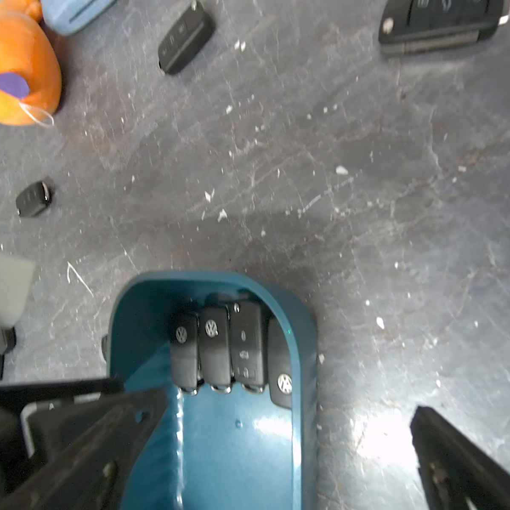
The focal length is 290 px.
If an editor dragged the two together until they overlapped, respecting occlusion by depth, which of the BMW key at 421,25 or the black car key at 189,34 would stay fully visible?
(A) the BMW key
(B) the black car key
(A) the BMW key
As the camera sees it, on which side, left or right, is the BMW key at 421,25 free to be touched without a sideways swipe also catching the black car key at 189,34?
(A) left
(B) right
(B) right
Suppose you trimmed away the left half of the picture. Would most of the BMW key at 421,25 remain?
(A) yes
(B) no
(A) yes
